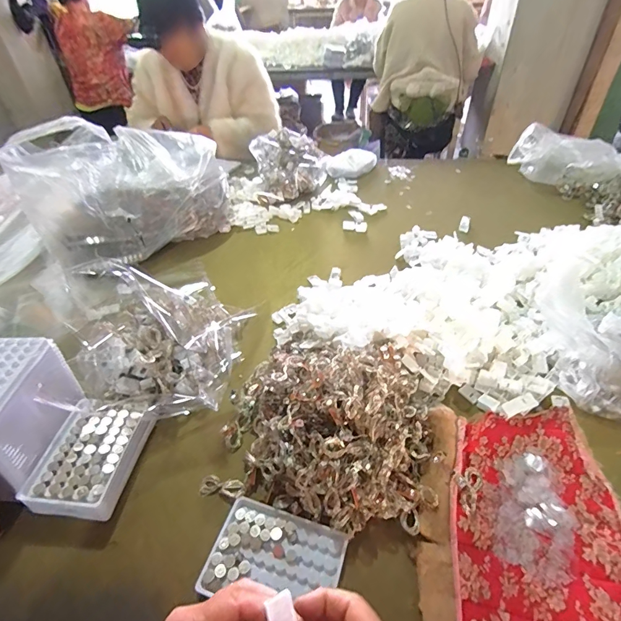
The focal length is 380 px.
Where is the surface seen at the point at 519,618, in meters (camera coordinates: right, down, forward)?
(0.187, 0.276, 0.342)

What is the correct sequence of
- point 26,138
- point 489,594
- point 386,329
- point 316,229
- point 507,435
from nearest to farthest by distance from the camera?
point 489,594, point 507,435, point 386,329, point 26,138, point 316,229

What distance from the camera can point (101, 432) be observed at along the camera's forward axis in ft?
1.519

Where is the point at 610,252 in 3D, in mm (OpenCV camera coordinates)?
(549, -107, 697)

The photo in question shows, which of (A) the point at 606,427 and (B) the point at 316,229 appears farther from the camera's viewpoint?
(B) the point at 316,229

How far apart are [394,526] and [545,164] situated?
0.983m

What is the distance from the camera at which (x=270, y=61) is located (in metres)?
2.466

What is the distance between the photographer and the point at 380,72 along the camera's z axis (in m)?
2.188

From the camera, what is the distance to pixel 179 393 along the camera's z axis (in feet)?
1.722

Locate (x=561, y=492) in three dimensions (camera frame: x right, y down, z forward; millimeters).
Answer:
(278, 201, 421)

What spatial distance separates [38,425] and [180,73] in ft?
4.091

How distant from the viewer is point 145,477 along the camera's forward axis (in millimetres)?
454

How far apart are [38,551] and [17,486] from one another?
72 millimetres

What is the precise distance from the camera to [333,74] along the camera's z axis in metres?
2.466

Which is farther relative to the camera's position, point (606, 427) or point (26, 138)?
point (26, 138)

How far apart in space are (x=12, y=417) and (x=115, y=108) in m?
2.340

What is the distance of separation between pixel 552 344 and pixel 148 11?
1330 millimetres

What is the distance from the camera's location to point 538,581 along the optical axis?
36.2cm

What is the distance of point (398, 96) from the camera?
201.4 centimetres

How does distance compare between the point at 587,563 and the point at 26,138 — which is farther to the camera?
the point at 26,138

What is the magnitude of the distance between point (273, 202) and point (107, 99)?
1816 mm

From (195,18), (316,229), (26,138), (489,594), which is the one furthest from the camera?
(195,18)

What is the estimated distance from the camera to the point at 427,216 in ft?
3.062
